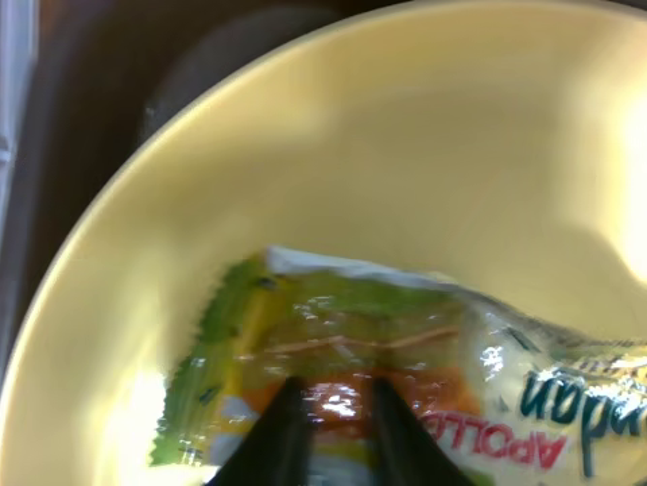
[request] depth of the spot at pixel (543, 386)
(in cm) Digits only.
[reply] 8.6
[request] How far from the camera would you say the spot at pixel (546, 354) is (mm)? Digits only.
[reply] 87
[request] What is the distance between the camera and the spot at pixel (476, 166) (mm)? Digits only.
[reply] 86
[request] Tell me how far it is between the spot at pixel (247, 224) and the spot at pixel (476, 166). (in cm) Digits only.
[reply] 4.6
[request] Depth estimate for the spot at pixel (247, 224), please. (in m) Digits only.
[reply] 0.083
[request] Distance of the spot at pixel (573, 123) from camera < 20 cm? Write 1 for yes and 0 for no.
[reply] 1
